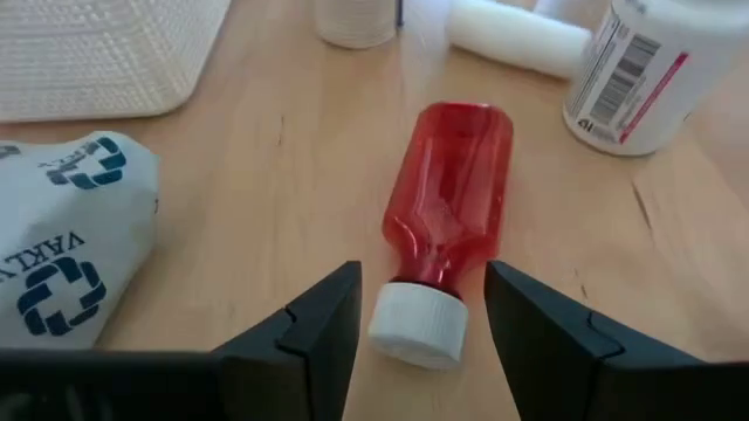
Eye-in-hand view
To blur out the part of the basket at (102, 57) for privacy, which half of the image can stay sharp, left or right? right
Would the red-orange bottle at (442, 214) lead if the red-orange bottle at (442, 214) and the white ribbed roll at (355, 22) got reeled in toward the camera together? yes
